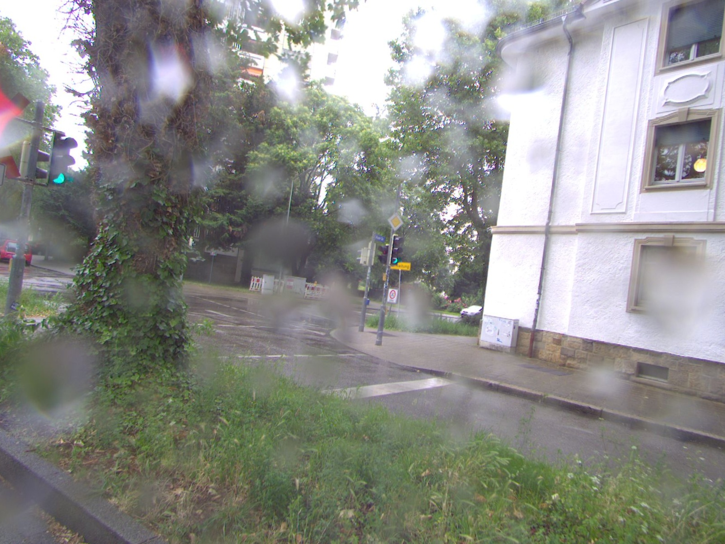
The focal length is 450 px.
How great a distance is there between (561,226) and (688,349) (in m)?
4.57

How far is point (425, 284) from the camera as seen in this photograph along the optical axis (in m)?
56.3

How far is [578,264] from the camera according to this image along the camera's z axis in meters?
12.2

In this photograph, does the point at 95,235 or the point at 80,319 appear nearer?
the point at 80,319

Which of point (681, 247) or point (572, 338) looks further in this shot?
point (572, 338)

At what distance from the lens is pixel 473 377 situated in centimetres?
916

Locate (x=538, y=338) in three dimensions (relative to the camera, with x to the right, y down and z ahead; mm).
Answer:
(5268, 1915, 13065)

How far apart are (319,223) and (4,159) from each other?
28961 millimetres

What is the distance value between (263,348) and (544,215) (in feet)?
30.2

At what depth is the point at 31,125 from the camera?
7099 mm

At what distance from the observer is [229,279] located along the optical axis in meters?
49.1

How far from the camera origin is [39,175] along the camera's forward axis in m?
7.16

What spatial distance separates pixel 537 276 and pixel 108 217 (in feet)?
107

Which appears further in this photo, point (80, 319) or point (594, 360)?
point (594, 360)

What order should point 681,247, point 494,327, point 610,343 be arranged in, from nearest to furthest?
point 681,247
point 610,343
point 494,327

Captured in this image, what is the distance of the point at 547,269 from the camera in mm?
13212

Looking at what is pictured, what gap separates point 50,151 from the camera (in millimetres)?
7249

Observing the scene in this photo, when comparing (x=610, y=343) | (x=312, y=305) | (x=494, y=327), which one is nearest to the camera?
(x=610, y=343)

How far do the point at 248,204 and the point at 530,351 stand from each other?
25.2 meters

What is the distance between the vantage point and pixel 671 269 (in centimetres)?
1064

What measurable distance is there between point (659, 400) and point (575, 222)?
551cm

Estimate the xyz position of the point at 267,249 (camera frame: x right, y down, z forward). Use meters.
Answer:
(-7.54, -1.70, 36.27)

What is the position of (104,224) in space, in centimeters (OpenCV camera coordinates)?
(-2180, -387, 3923)
